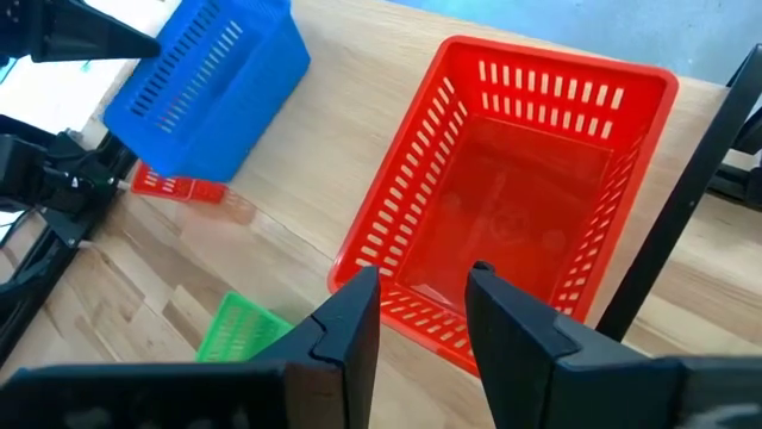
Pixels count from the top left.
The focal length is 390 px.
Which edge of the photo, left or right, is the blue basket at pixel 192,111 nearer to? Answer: Left
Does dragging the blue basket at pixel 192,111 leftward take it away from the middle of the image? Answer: Yes
